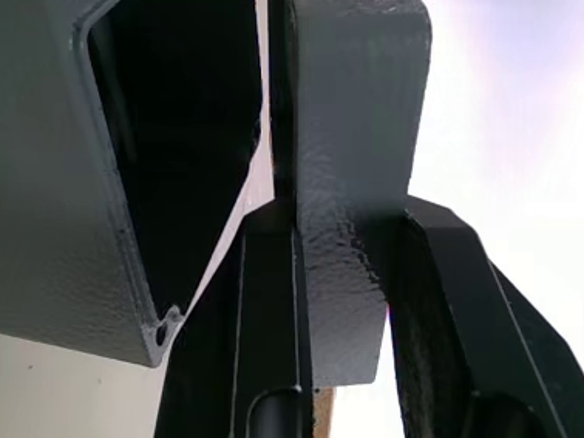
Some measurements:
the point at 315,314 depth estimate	9.7 centimeters
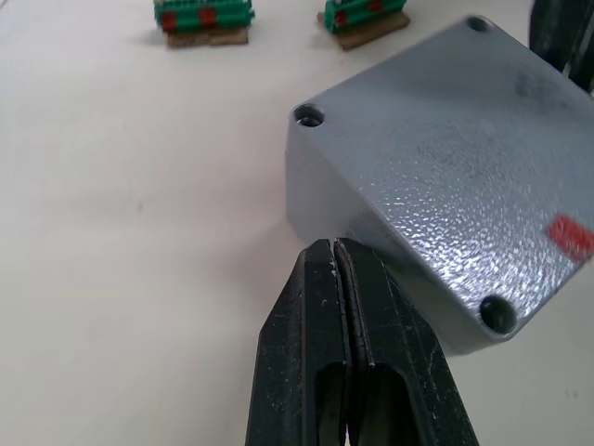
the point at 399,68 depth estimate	10.5 centimeters
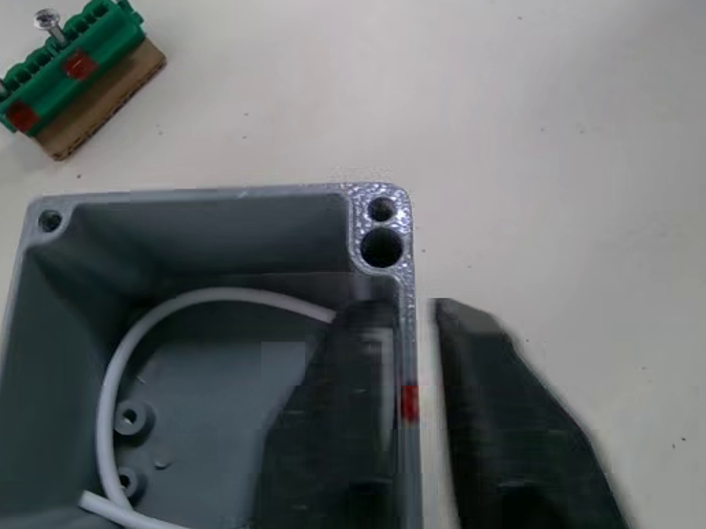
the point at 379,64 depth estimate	16.3 centimeters
